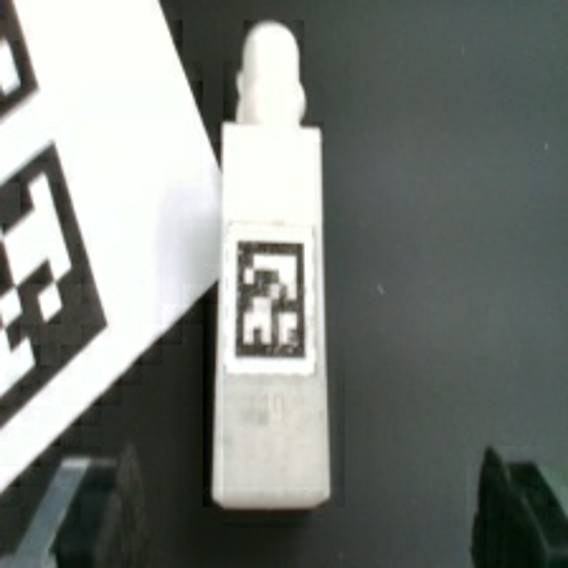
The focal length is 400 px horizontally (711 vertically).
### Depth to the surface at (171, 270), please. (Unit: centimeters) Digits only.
14.6

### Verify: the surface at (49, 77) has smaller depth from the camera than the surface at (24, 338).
no

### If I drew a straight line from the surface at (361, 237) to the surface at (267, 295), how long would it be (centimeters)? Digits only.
5.3

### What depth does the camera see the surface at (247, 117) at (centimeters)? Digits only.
13.4

